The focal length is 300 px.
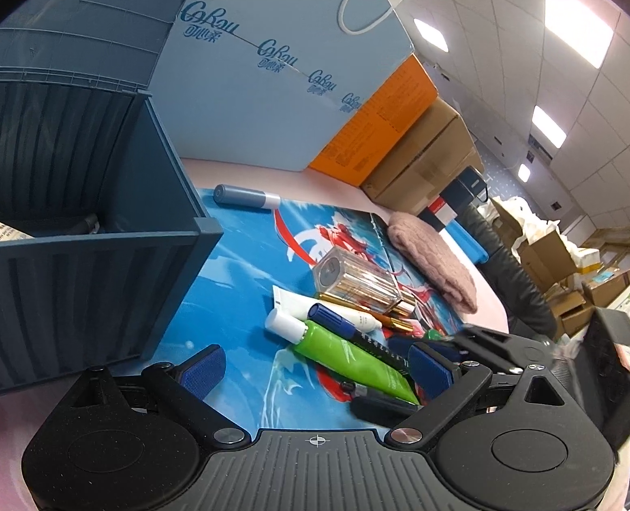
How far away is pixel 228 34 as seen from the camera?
0.19 metres

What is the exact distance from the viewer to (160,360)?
0.458 ft

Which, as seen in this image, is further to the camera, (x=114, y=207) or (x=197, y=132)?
(x=197, y=132)

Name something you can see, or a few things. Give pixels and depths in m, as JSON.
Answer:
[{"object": "open grey bin", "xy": [116, 238], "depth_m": 0.066}, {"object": "blue mat", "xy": [237, 278], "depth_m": 0.223}, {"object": "counter", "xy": [281, 179], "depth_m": 0.415}]

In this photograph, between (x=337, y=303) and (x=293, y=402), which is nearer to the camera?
(x=293, y=402)

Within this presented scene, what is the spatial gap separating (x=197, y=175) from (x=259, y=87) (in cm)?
10.9

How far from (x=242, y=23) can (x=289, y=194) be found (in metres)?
0.24

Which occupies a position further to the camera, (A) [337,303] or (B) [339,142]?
(B) [339,142]

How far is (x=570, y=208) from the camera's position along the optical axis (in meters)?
3.94

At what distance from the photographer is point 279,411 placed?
166mm

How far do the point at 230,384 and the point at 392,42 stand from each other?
0.42 m

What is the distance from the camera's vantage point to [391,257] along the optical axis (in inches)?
19.04

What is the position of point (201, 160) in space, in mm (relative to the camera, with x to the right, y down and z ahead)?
(-126, -108, 309)

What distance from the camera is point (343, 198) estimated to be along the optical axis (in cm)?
54.1

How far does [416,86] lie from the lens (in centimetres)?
48.8

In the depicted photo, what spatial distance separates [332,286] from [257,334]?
0.298 feet

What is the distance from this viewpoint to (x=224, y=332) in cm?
18.2

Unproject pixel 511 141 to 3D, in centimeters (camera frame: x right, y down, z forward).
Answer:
(359.8, -218.3, 445.4)
